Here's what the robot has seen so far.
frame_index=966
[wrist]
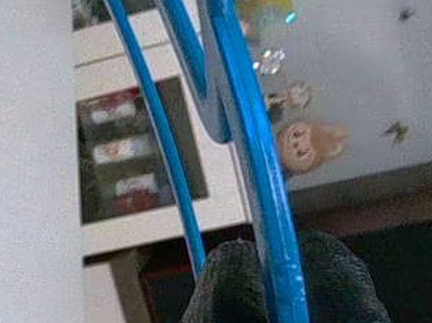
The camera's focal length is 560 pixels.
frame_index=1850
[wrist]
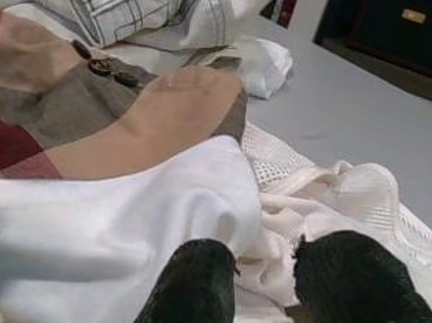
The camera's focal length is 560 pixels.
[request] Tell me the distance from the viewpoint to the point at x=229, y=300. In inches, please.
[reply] The point at x=229, y=300 lies at roughly 3.6 inches from the camera.
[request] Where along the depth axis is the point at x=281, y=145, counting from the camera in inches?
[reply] Seen from the camera, the point at x=281, y=145 lies at a depth of 11.5 inches.
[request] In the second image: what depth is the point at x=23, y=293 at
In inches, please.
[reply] From where the picture was taken, the point at x=23, y=293 is about 6.7 inches away.
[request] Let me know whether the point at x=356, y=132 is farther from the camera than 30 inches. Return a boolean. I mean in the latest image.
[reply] false
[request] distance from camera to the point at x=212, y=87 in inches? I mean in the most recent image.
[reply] From where the picture was taken, the point at x=212, y=87 is about 9.7 inches away.
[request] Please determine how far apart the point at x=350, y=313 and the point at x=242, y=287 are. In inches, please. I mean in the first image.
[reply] The actual distance between the point at x=350, y=313 and the point at x=242, y=287 is close to 0.6 inches.
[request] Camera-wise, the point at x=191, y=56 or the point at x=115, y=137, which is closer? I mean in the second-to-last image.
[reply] Weighing the point at x=191, y=56 against the point at x=115, y=137 for camera distance, the nearer is the point at x=191, y=56.
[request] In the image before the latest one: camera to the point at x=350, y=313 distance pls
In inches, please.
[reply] The distance between the lens and the point at x=350, y=313 is 2.6 inches.
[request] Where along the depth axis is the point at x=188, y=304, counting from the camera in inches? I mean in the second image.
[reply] The range from the camera to the point at x=188, y=304 is 3.1 inches.
